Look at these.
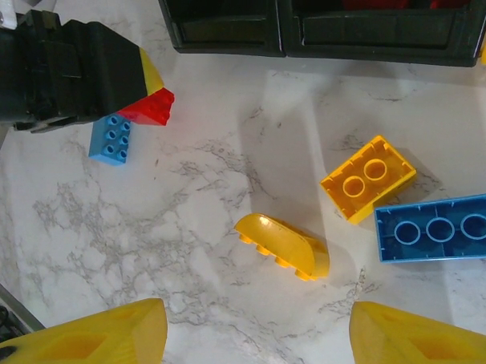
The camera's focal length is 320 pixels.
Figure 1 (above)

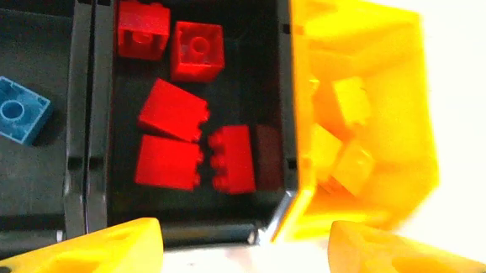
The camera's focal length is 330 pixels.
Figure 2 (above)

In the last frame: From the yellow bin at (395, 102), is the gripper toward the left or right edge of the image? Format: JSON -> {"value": "left"}
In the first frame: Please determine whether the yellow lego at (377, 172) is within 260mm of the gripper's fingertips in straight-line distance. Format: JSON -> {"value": true}
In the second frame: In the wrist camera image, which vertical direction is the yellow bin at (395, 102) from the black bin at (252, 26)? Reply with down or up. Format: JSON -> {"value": "down"}
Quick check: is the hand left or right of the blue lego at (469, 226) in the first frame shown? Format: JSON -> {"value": "left"}
